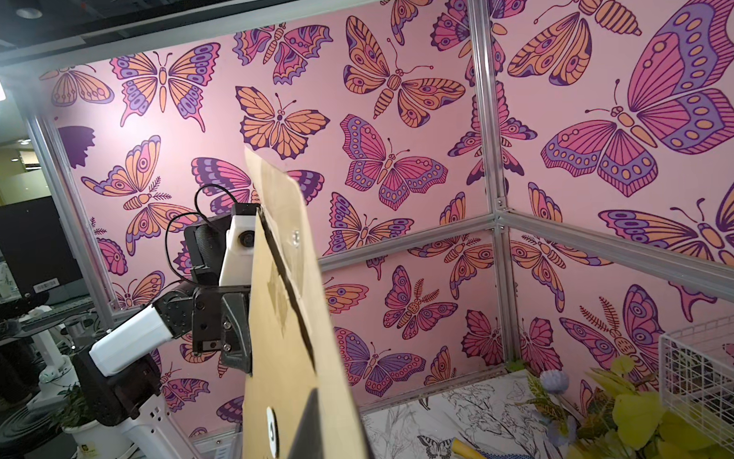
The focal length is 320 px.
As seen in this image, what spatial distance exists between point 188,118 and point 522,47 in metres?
0.740

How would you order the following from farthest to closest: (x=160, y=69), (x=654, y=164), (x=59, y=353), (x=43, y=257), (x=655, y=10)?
(x=59, y=353), (x=43, y=257), (x=160, y=69), (x=654, y=164), (x=655, y=10)

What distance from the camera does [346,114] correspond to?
30.36 inches

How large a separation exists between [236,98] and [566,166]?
710 mm

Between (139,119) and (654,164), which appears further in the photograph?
(139,119)

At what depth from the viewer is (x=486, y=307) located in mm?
959

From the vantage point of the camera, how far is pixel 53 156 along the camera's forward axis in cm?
62.8

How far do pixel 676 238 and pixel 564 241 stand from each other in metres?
0.164

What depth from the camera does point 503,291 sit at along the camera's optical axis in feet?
3.065

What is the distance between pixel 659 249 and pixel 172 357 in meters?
1.016

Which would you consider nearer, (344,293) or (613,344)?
(613,344)

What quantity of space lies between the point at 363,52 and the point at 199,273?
0.615m

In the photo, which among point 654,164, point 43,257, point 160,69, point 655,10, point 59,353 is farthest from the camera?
point 59,353

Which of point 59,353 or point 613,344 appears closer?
point 613,344

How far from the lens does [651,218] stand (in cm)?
53.9

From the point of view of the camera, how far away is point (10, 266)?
689 mm

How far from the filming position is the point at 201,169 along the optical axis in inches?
28.30

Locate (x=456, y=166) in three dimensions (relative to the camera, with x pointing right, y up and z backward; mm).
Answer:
(226, 152, -854)

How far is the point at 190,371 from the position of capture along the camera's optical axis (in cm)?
80.7

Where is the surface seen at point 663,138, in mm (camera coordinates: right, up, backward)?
(409, 120, -496)

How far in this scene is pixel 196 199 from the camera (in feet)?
2.340

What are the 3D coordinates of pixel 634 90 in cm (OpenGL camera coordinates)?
(38.9, 19.1, -51.7)

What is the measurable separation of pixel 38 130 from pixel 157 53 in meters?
0.303
